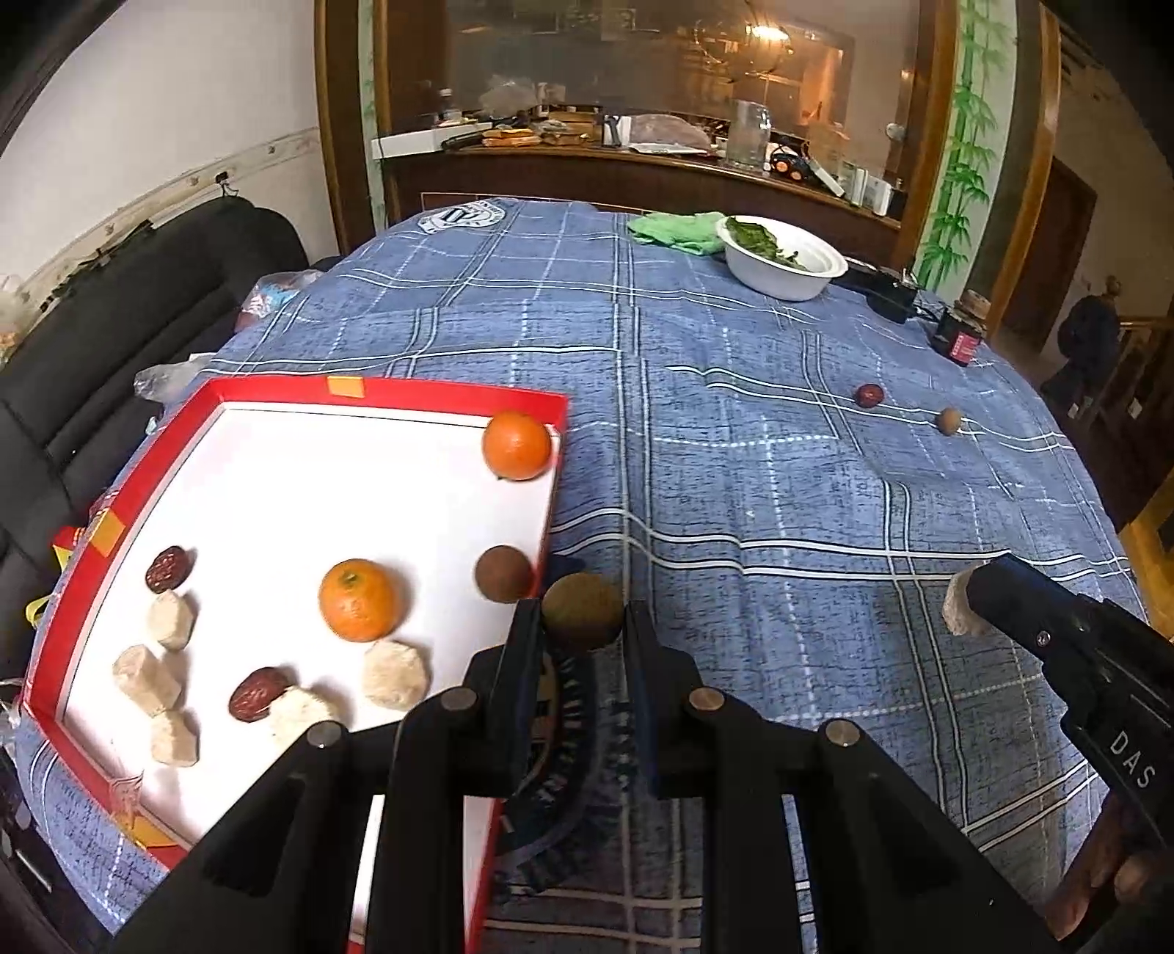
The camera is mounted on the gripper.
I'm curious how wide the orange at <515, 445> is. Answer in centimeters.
3.1

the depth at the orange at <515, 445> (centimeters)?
19.8

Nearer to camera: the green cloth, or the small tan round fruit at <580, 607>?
small tan round fruit

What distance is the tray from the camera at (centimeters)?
20.5

